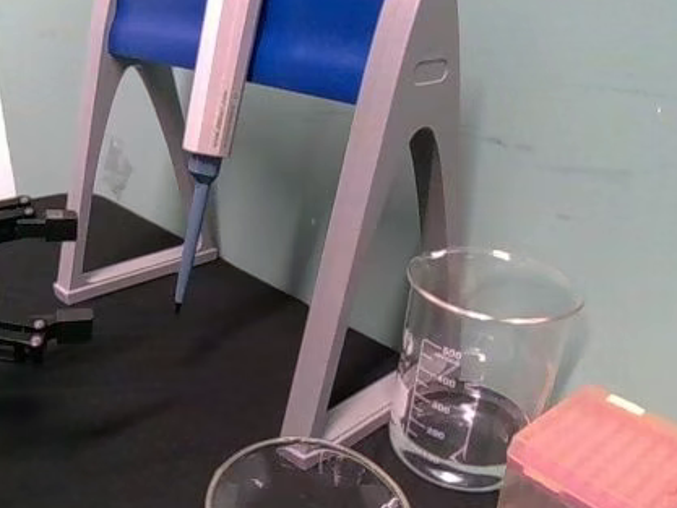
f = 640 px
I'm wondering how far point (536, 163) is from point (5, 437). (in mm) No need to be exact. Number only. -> 362
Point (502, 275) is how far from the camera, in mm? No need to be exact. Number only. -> 395
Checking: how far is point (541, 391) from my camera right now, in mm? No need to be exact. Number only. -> 356
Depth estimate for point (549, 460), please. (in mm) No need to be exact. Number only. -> 326
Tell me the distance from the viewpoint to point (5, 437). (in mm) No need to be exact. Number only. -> 366
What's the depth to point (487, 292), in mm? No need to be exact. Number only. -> 398
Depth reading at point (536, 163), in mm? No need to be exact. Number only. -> 397
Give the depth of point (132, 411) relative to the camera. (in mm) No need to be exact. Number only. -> 402
